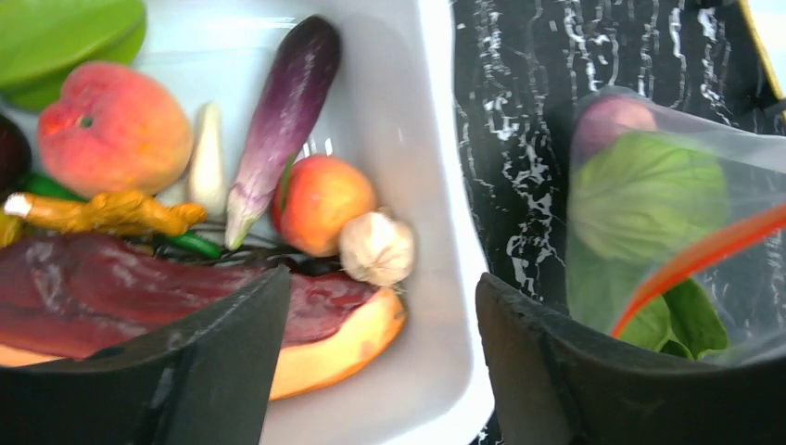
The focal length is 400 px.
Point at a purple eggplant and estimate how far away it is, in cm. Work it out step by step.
Position in the image: (283, 111)
Edge pixels: (250, 123), (302, 144)
Size in pixels = sqrt((302 - 250)**2 + (144 - 123)**2) = 56 px
Real size ~ 3.7 cm
Distance = focal length * real size / size in pixels = 400 * 3.7 / 56 = 26.4 cm
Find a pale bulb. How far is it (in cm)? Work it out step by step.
Position in the image: (374, 248)
Edge pixels: (338, 249), (414, 249)
Size in pixels = 414 - 338 = 76 px
Real size ~ 4.6 cm
Distance = focal length * real size / size in pixels = 400 * 4.6 / 76 = 24.2 cm
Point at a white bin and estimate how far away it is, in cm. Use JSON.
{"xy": [436, 140], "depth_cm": 19.8}
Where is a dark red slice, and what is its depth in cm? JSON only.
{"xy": [140, 296], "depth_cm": 21.3}
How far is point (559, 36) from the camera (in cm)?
38.8
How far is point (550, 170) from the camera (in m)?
0.40
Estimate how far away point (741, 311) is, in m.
0.51
